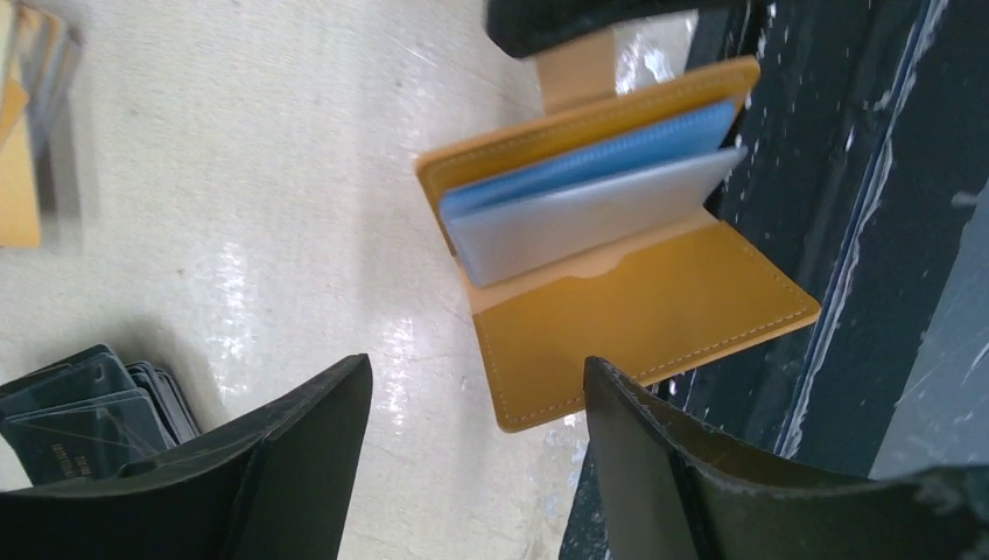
### Suppose you drive the end effector forward by 4.3 centimetres. Would you still come up short of the card holder at (x=667, y=298)?
No

### Where is the card holder at (x=667, y=298) left-right relative to the gripper fingers, and how far in cm?
6.3 to the right

